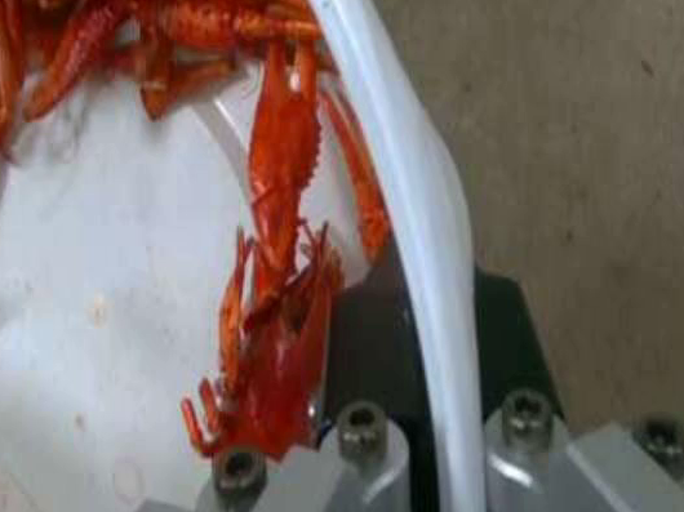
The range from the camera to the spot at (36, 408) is 206mm.
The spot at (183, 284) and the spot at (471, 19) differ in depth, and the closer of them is the spot at (183, 284).
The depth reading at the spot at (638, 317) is 721mm.
